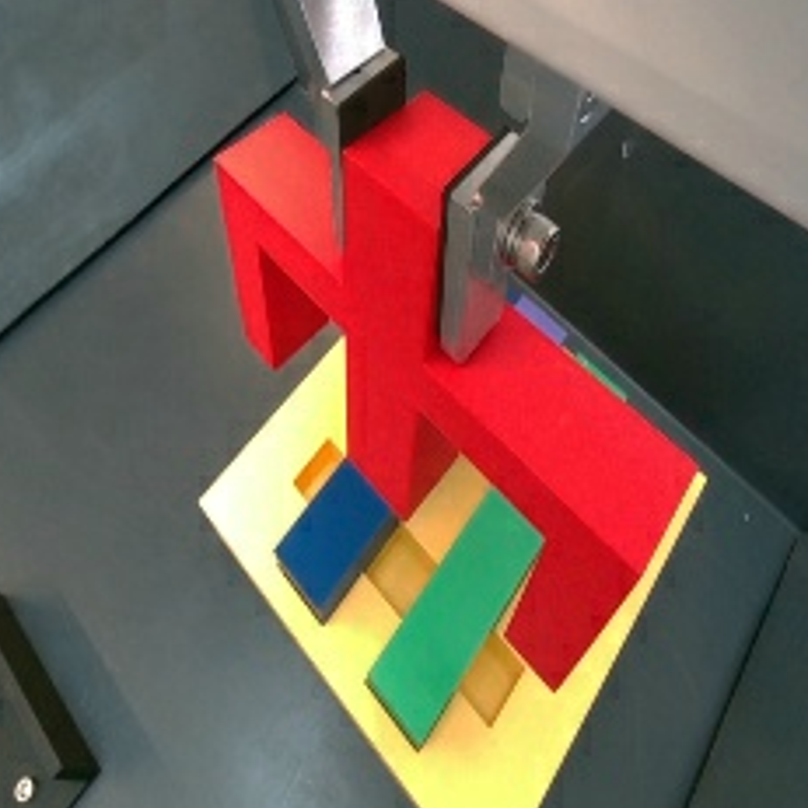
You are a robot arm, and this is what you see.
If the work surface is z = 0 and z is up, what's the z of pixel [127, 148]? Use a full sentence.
Measured up from the work surface, pixel [127, 148] is at 3.2 cm.

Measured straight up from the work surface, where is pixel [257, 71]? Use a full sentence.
Relative to the work surface, the height of pixel [257, 71] is 2.1 cm.

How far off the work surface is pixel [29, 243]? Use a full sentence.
Measured up from the work surface, pixel [29, 243] is at 2.8 cm.

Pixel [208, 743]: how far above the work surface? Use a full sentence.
Measured up from the work surface, pixel [208, 743] is at 0.0 cm.

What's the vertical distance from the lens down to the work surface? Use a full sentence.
The camera is 37.9 cm above the work surface.

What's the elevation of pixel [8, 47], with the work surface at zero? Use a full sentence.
Relative to the work surface, the height of pixel [8, 47] is 9.6 cm.

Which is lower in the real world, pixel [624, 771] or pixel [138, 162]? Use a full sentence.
Of pixel [624, 771] and pixel [138, 162], pixel [624, 771] is lower.

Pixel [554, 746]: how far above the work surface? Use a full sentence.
Pixel [554, 746] is 5.5 cm above the work surface.

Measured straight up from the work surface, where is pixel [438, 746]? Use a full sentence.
Measured up from the work surface, pixel [438, 746] is at 5.5 cm.

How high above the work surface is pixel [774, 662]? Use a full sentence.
Measured up from the work surface, pixel [774, 662] is at 2.0 cm.

